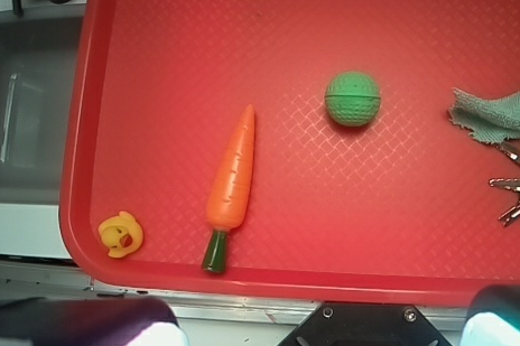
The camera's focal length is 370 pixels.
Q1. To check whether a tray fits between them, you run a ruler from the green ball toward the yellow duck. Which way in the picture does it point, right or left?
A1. Left

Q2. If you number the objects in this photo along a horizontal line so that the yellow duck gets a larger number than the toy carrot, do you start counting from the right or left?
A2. Right

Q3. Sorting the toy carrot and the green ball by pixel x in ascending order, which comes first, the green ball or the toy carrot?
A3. The toy carrot

